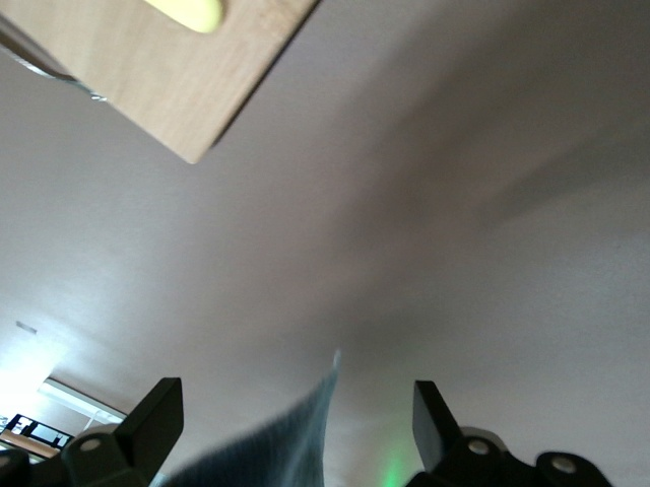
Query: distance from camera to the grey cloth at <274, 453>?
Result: It's 157 millimeters away.
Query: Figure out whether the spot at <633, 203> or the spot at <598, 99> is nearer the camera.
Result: The spot at <598, 99> is closest.
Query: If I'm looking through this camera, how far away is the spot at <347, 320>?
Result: Close to 336 millimeters.
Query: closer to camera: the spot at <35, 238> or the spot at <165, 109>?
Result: The spot at <165, 109> is closer.
